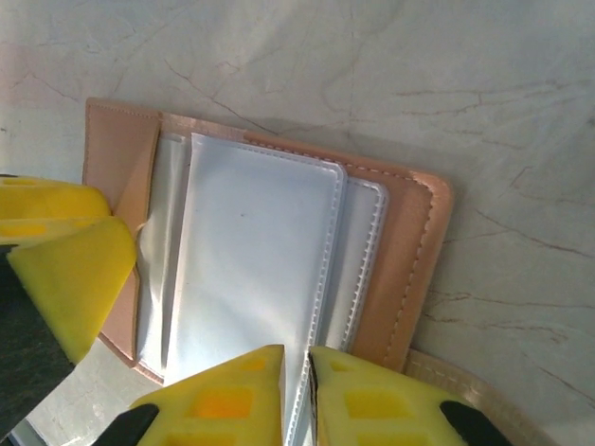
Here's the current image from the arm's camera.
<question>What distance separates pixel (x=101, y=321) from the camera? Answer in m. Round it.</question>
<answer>~0.10 metres.</answer>
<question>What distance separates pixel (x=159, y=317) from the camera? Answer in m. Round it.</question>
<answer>~0.14 metres.</answer>
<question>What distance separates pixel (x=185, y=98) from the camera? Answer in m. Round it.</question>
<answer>~0.13 metres.</answer>
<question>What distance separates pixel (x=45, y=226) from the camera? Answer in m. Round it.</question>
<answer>~0.10 metres.</answer>
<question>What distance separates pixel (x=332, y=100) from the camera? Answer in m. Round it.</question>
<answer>~0.10 metres.</answer>
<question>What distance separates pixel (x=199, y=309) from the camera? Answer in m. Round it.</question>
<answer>~0.13 metres.</answer>
